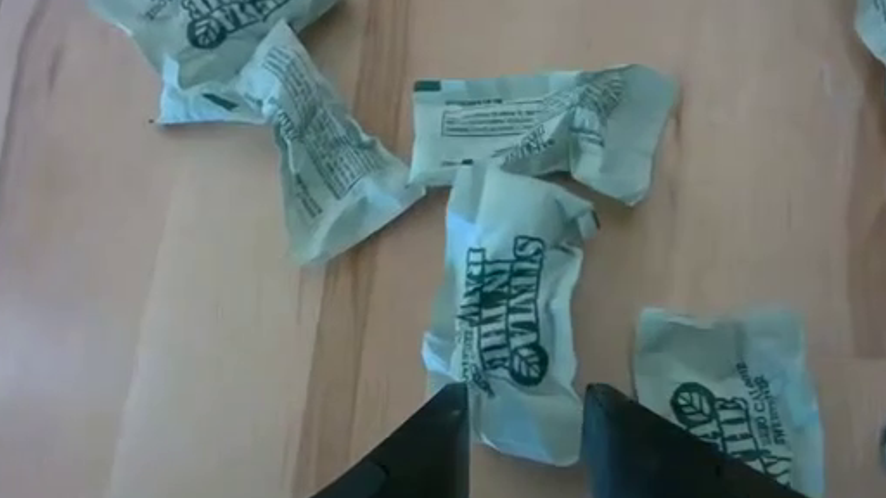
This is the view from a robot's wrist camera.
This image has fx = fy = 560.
(1) Would sliding the pale green packet at x=720, y=369 a little rightward in the image bring it nearer to the green-white paper packet at x=497, y=343?
Solution: No.
(2) Rotate the picture 90 degrees clockwise. Does the green-white paper packet at x=497, y=343 end up below or above the pale green packet at x=720, y=369?
Solution: Above.
